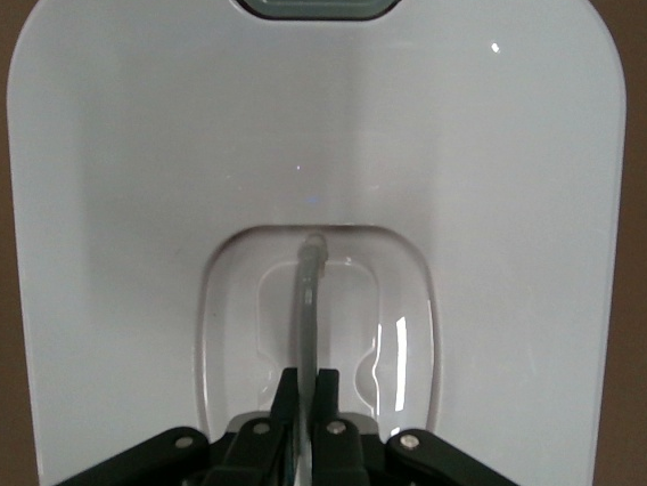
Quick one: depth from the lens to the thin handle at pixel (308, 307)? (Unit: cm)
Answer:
16.7 centimetres
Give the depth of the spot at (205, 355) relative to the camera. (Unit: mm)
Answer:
181 millimetres
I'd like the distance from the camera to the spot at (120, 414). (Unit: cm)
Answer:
18.3 centimetres
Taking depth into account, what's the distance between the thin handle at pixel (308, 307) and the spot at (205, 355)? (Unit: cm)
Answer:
4.9 centimetres
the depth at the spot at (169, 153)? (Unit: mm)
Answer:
166 millimetres
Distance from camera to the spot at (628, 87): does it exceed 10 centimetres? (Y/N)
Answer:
Y
